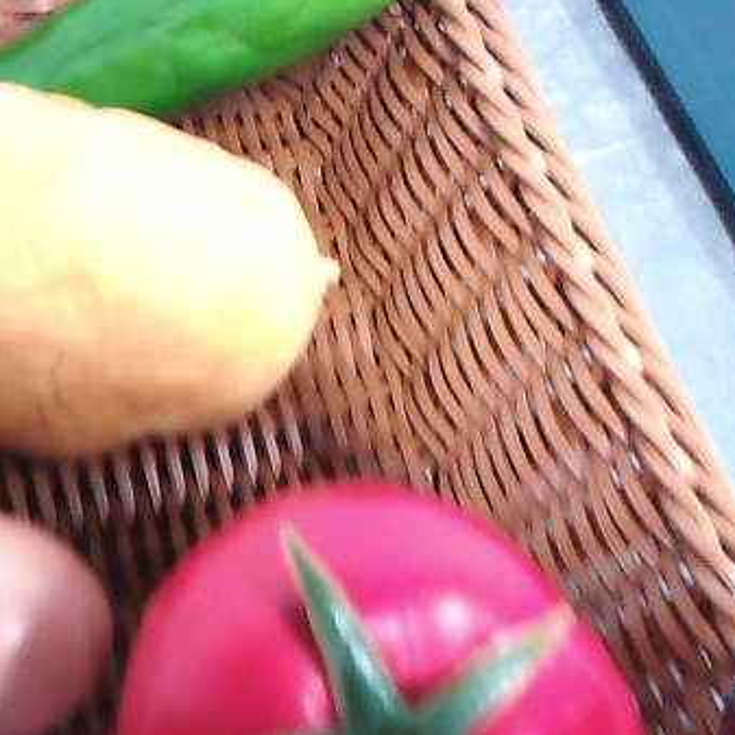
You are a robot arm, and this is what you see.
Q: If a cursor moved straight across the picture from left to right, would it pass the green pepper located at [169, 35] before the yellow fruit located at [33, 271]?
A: no
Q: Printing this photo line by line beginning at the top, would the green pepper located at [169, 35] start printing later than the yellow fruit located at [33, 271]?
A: no
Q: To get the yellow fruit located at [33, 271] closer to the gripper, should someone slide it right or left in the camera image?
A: right
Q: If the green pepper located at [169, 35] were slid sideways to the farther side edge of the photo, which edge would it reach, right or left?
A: right
